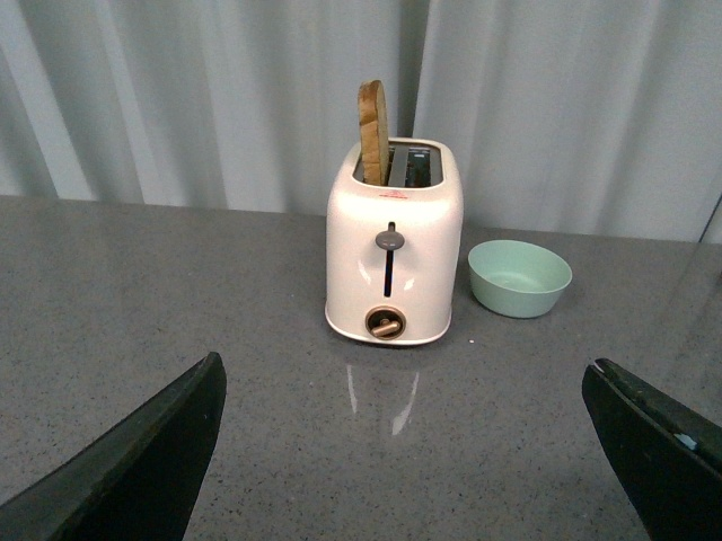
Q: How do point (590, 126) and point (695, 442) compare, which is closer to the camera?
A: point (695, 442)
Q: What's the depth of point (116, 497) in this frame? In mm, please.
A: 63 mm
Q: Which is the far one, point (181, 139) or point (376, 286)?
A: point (181, 139)
Q: Quick one: depth of point (663, 466)? In mm, please.
A: 77 mm
Q: Find the distance between point (177, 346) and the camera. In mm, please.
A: 463 mm
Q: What's the length of the vector from point (663, 466) to point (695, 442)? In mm, please.
A: 9 mm
Q: what is distance between point (177, 346) and point (376, 286)
In mm, please.
A: 218 mm
